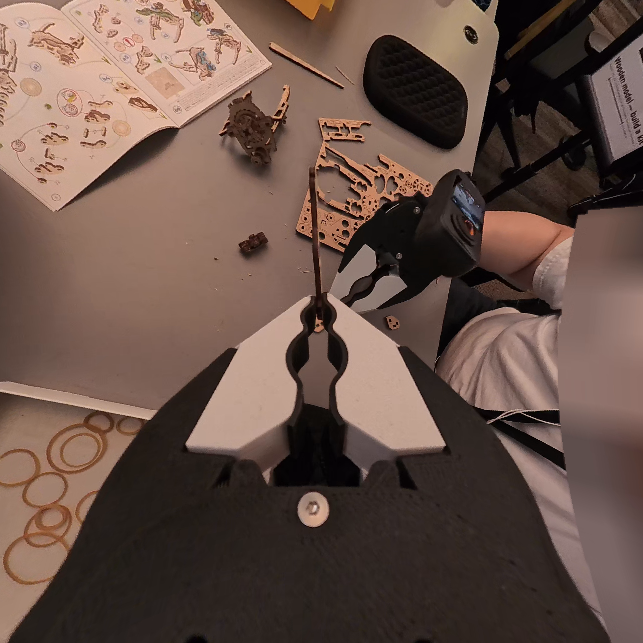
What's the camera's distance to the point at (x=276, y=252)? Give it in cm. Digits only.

31.7

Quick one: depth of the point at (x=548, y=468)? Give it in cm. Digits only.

29.5

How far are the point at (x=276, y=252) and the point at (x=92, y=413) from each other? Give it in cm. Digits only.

23.2

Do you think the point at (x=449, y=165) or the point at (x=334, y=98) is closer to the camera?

point at (x=334, y=98)

